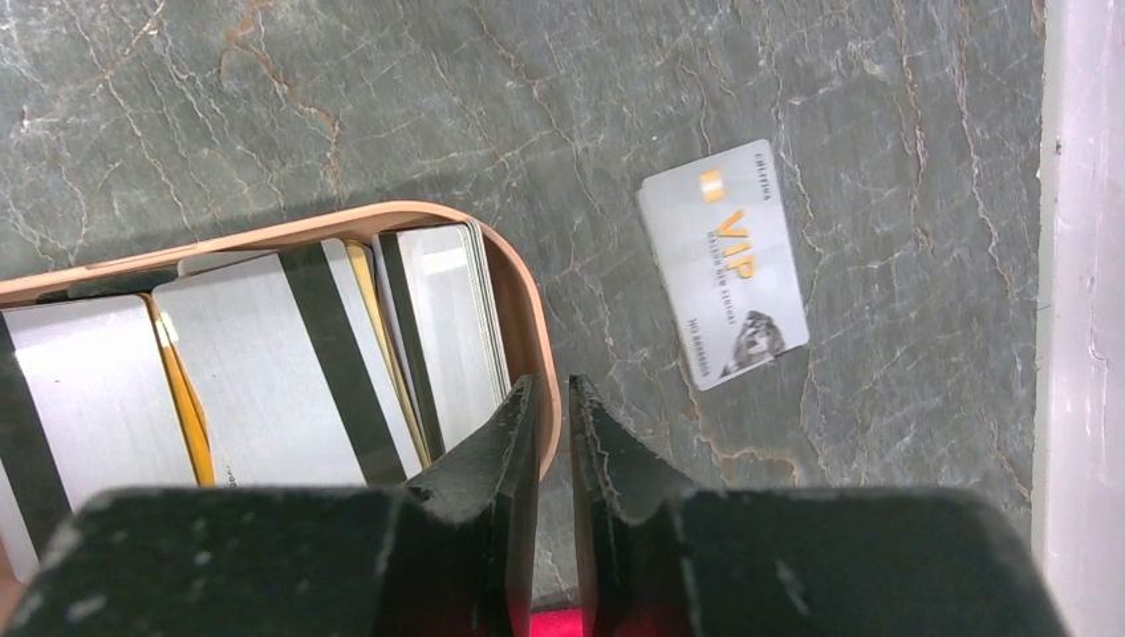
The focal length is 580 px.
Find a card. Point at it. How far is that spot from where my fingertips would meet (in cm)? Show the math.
Where the fingertips would meet: pixel (553, 385), depth: about 15.0 cm
Card: pixel (713, 211), depth: about 22.0 cm
Forward = object depth - fingertip depth = 22.0 - 15.0 = 7.0 cm
Right of the fingertips: about 6.0 cm
Down from the fingertips: about -5.8 cm
Distance = sqrt(forward^2 + right^2 + down^2) = sqrt(7.0^2 + 6.0^2 + (-5.8)^2) = 10.9 cm
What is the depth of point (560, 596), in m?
0.238
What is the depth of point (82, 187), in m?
0.171
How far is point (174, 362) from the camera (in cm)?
17.1
